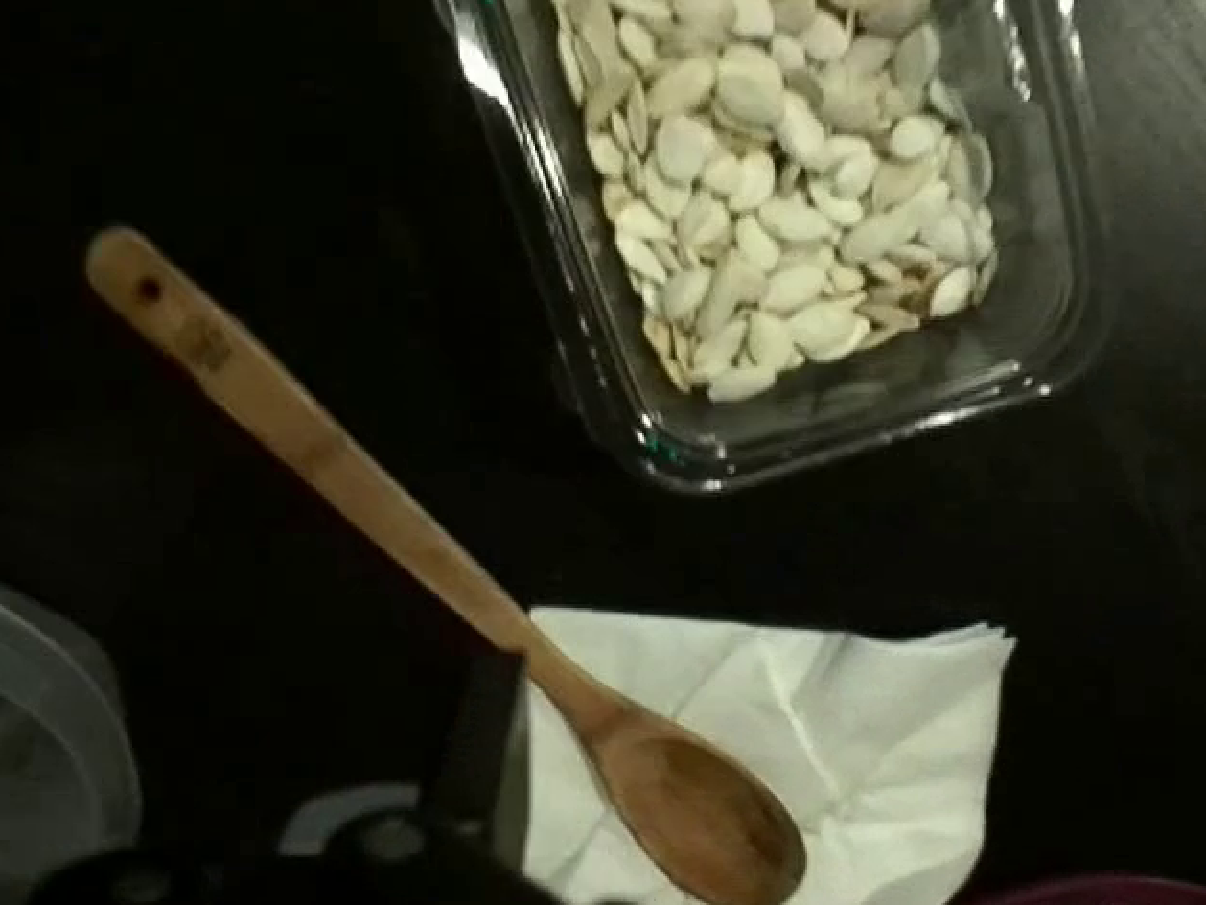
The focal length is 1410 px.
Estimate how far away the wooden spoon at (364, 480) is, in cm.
44.8
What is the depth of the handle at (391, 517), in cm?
43.0
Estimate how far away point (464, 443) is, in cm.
43.6
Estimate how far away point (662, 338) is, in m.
0.389
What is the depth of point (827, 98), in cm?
37.5
